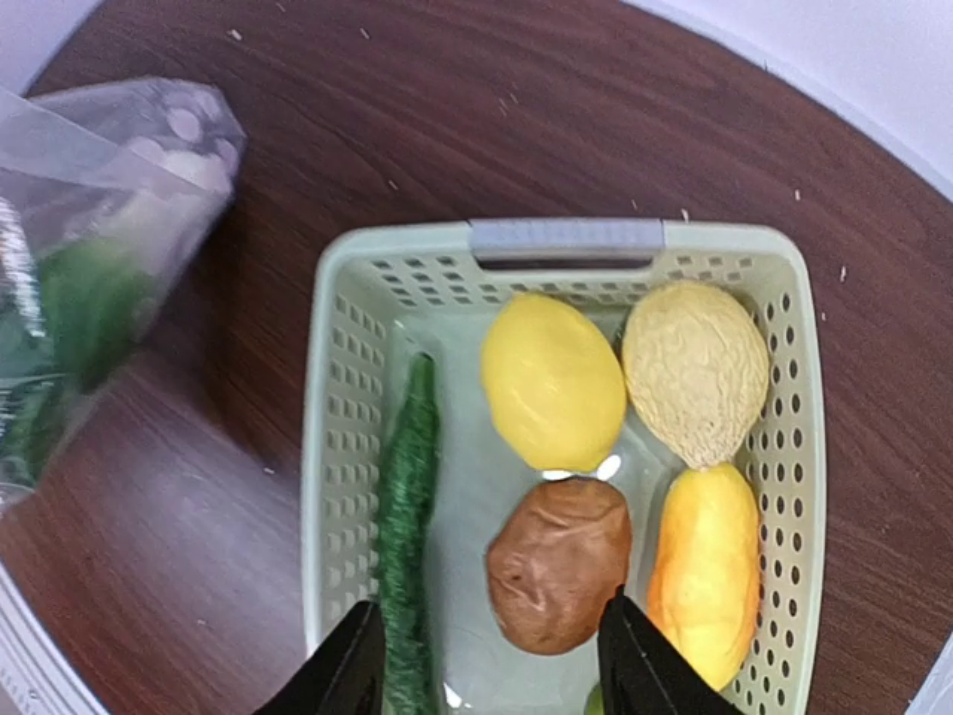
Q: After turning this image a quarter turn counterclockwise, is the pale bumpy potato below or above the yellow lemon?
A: above
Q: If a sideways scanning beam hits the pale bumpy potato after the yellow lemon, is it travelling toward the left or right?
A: right
